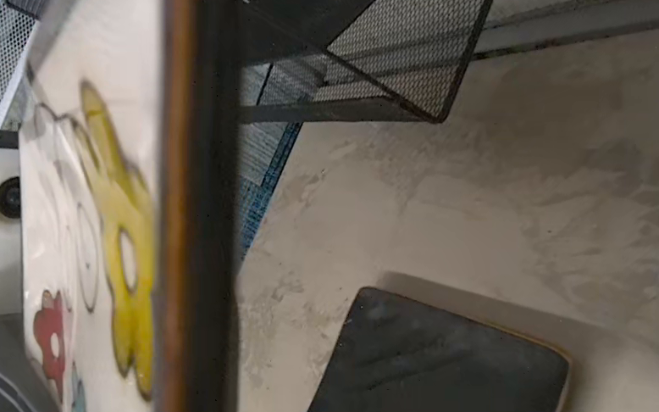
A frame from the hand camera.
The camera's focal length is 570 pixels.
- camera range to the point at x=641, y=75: 0.442 m.
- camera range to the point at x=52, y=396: 0.193 m.
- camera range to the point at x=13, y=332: 0.220 m.
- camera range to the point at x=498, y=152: 0.503 m.
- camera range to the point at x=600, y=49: 0.476 m.
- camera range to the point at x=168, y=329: 0.064 m.
